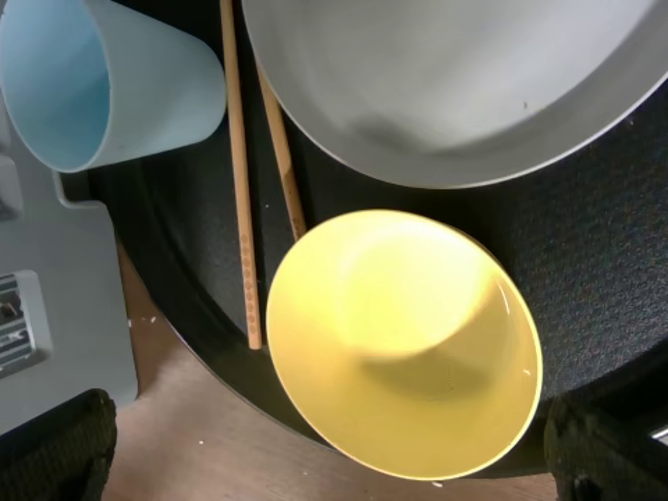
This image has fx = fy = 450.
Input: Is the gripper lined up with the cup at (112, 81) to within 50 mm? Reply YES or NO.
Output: NO
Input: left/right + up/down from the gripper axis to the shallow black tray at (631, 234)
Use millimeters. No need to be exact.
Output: Right 119 mm, then up 3 mm
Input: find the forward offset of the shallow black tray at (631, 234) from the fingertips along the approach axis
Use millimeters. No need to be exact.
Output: 92 mm
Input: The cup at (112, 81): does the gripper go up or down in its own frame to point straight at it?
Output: Up
